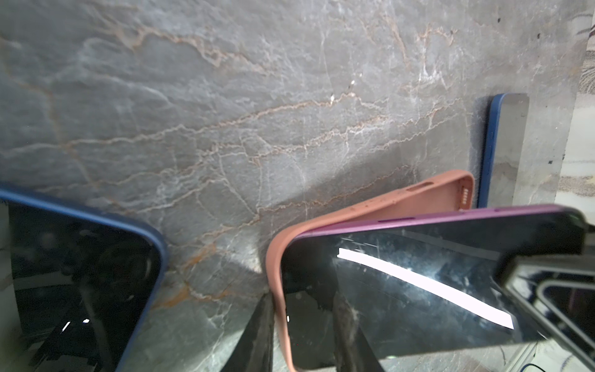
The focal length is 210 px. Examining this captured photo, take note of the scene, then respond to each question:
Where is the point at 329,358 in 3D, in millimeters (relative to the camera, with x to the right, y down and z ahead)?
(12, 79, 100)

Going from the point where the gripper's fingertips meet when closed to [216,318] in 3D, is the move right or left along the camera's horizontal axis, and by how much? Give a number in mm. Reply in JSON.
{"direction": "left", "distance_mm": 37}

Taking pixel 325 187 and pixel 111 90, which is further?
pixel 325 187

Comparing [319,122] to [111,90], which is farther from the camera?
[319,122]

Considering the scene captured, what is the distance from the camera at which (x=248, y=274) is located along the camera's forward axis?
0.092m

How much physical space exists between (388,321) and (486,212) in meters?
0.067

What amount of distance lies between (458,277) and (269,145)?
0.107 meters

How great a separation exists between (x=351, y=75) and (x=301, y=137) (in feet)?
0.137

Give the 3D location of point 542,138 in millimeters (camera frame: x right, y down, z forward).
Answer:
(339, -61, 295)

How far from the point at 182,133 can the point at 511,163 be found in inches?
11.73

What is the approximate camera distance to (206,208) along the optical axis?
0.262 feet

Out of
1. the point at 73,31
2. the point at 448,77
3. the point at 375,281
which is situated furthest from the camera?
the point at 448,77

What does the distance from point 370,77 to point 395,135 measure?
0.125ft

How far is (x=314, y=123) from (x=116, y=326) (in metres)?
0.098

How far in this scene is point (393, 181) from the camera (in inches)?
5.33

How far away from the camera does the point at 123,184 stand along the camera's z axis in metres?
0.066

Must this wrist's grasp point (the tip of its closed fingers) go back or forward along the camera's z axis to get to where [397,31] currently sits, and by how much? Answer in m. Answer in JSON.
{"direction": "forward", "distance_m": 0.024}

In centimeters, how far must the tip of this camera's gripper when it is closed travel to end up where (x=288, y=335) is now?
1.5

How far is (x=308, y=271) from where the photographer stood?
9.1 centimetres

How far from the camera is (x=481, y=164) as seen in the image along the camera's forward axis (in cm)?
20.2

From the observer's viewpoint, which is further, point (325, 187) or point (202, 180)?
point (325, 187)

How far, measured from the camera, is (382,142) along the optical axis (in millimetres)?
125

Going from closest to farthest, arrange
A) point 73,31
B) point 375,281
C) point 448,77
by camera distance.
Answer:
point 73,31, point 375,281, point 448,77

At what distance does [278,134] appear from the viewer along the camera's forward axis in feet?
0.297

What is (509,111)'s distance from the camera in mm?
191

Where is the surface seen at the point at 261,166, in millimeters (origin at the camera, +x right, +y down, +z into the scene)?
(-18, -7, 89)

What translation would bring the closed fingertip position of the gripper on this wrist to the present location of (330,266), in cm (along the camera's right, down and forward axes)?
(1.2, -1.7, -0.3)
